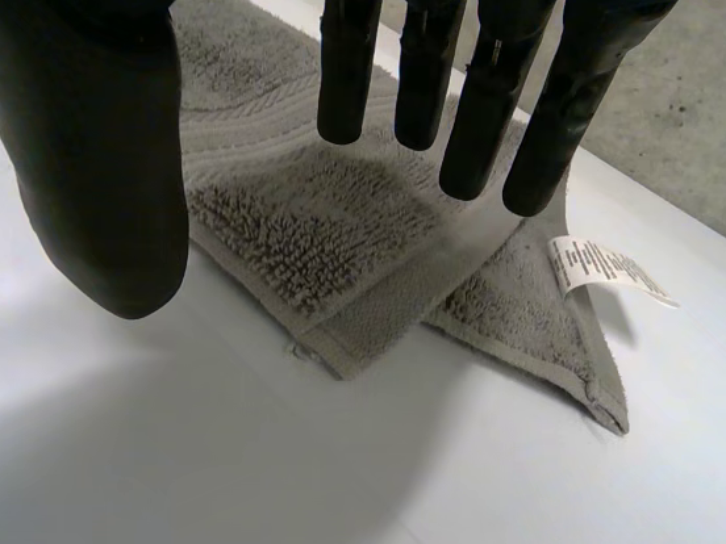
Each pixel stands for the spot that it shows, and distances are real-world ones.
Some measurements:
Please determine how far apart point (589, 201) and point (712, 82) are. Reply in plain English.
That's roughly 0.202 m.

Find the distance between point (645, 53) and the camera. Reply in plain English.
About 0.518 m from the camera.

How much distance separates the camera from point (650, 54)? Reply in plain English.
Somewhere near 0.516 m.

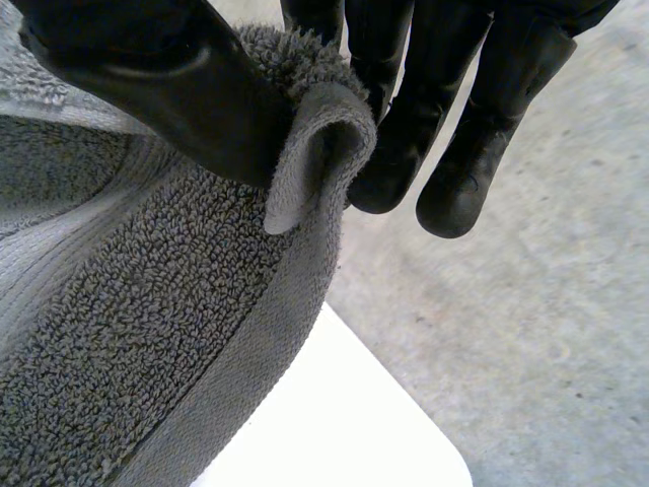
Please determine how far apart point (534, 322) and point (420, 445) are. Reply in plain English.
That's roughly 0.251 m.

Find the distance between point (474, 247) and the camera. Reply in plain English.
About 0.608 m from the camera.

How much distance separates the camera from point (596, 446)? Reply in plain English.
Somewhere near 0.589 m.

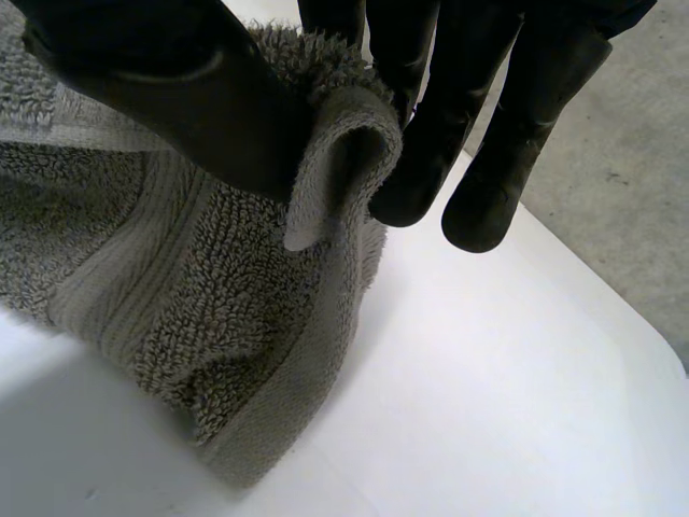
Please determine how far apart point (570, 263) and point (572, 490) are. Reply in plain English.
That's roughly 0.375 m.

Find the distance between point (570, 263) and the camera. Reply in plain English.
About 0.558 m from the camera.

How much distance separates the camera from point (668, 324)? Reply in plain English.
Somewhere near 0.587 m.

